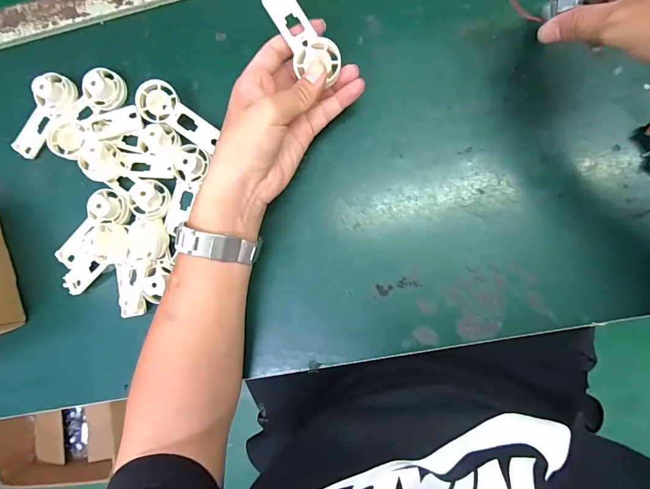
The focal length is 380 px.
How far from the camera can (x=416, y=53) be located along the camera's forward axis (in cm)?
37.4

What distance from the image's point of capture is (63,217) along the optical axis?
406 mm

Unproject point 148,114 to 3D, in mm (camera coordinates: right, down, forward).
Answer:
(-177, -130, 382)

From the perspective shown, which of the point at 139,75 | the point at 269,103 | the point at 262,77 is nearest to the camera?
the point at 269,103

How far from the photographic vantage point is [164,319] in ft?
1.062

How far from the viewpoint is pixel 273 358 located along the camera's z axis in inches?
15.05

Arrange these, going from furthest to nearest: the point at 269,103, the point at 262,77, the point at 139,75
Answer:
1. the point at 139,75
2. the point at 262,77
3. the point at 269,103

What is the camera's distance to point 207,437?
0.330m

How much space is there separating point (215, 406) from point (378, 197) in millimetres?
245

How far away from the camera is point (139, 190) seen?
1.230 ft

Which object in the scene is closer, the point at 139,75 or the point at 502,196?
the point at 502,196

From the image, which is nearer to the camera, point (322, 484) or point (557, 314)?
point (322, 484)

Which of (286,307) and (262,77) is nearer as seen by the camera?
(262,77)

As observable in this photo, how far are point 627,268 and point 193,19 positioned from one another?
0.497 meters

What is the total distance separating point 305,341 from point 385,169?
0.614 feet

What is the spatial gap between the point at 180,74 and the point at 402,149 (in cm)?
24.4

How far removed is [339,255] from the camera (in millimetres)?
377

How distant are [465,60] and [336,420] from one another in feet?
1.195

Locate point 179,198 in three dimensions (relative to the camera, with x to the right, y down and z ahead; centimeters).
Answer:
(-15.0, -4.7, 39.1)

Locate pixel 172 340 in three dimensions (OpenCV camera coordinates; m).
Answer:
(-0.127, 0.080, 0.317)

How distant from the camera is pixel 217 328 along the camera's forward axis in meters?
0.327

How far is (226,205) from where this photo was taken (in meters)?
0.307

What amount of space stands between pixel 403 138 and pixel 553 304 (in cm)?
21.2
